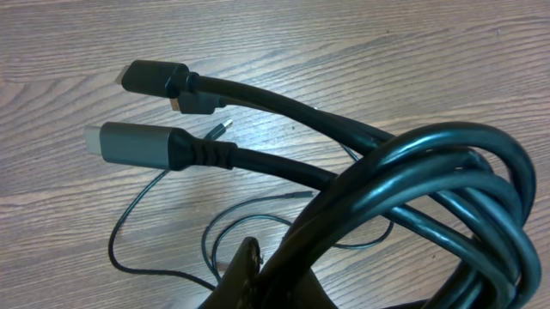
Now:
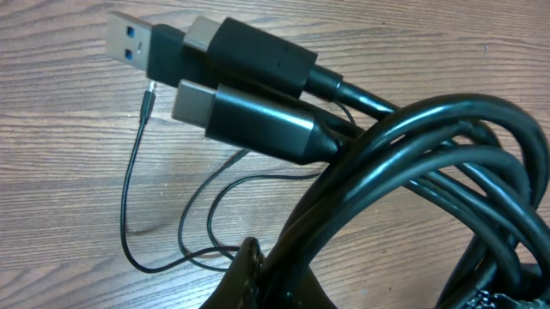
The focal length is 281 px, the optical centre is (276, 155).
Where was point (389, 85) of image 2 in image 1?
[405, 89]
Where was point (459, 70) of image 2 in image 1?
[474, 60]
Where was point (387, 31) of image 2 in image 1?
[392, 38]
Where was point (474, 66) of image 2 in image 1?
[490, 53]
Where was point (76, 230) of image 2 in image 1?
[135, 281]
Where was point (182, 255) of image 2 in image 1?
hidden
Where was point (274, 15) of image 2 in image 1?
[282, 47]
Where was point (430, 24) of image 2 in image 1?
[435, 22]
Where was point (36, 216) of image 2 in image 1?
[99, 273]
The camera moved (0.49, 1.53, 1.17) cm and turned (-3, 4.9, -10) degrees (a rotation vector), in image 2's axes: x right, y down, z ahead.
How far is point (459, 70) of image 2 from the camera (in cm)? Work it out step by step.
Same point in image 1: (474, 60)
Lens distortion: small
With the camera's turn undone = (474, 60) rotated by (3, -4.9, 10) degrees = (457, 82)
Shift in y = 82 − 70 = 12 px
Pixels from centre = 82 − 155 = -73 px
Depth = (focal length × move down − pixels from centre × move ahead) ÷ shift = (281 × 1.53 − (-73) × 1.17) ÷ 12 = (429.93 − (-85.41)) ÷ 12 = 515.34 ÷ 12 = 42.9 cm
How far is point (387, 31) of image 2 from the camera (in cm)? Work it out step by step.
Same point in image 1: (392, 38)
Lens distortion: small
With the camera's turn undone = (392, 38) rotated by (3, -4.9, 10) degrees = (386, 45)
Shift in y = 45 − 31 = 14 px
Pixels from centre = 45 − 155 = -110 px
Depth = (focal length × move down − pixels from centre × move ahead) ÷ shift = (281 × 1.53 − (-110) × 1.17) ÷ 14 = (429.93 − (-128.7)) ÷ 14 = 558.63 ÷ 14 = 39.9 cm
